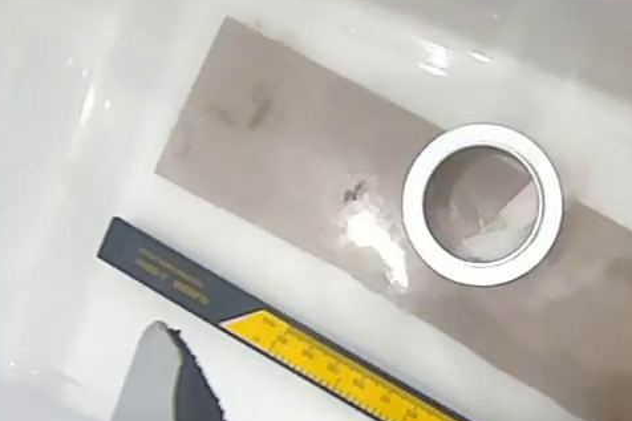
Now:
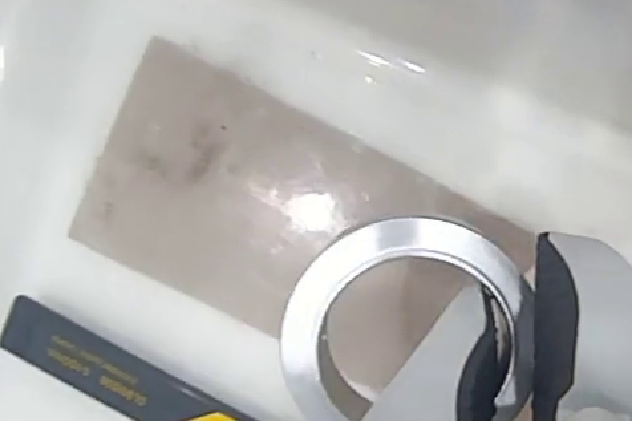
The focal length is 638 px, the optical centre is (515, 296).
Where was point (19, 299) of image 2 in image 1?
[114, 220]
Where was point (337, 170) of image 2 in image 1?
[363, 120]
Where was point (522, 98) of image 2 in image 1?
[510, 60]
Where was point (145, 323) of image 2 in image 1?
[210, 241]
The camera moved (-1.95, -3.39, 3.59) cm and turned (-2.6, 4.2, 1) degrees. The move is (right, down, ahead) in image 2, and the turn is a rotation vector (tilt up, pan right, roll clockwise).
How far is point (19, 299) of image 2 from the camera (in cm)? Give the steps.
Same point in image 1: (114, 220)
Lens distortion: too large to triangulate
Estimated depth ≈ 16.5 cm
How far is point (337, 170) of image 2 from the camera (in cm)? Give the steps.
Same point in image 1: (363, 120)
Lens distortion: small
Without the rotation = (363, 120) rotated by (2.6, -4.2, -1) degrees = (307, 88)
Shift in y = 88 − 170 = -82 px
Pixels from centre = 88 − 296 = -208 px
Depth = (focal length × move down − pixels from centre × move ahead) / shift = (638 × (-3.39) − (-208) × 3.59) / (-82) = (-2162.82 − (-746.72)) / (-82) = -1416.1 / (-82) = 17.3 cm
